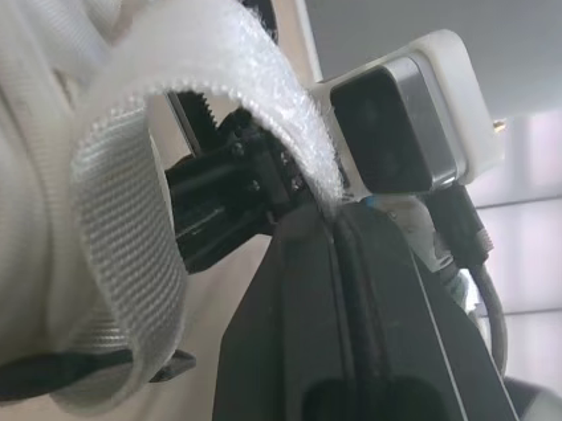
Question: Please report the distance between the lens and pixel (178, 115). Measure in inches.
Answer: 7.5 inches

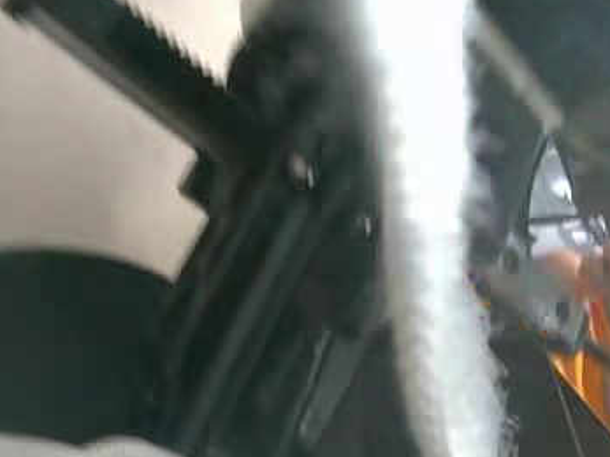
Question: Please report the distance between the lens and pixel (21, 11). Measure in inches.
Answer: 4.9 inches

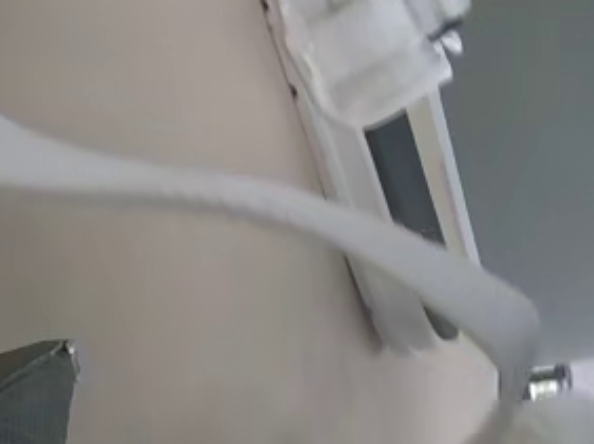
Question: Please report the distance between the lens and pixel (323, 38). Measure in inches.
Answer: 12.5 inches

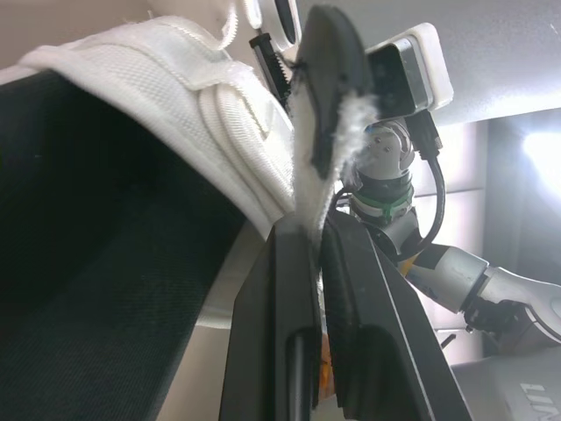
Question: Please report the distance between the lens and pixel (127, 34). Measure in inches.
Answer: 3.9 inches

